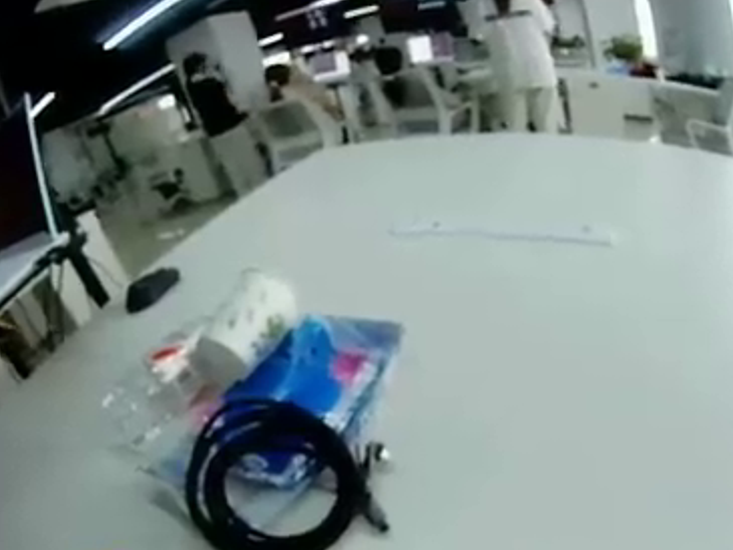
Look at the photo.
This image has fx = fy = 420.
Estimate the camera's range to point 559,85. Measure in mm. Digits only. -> 2638
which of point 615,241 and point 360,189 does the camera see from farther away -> point 360,189
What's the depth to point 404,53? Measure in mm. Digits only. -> 2519
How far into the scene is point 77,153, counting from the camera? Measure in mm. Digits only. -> 4196
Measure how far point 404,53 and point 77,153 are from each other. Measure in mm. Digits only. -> 4051
